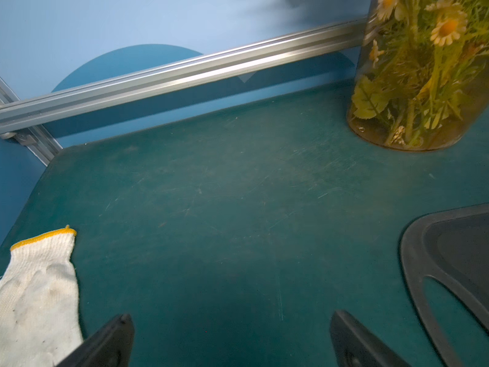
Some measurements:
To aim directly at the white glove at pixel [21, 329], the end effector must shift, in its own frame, down.
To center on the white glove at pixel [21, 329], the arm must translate left.
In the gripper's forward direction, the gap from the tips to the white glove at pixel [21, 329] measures 2.0 in.
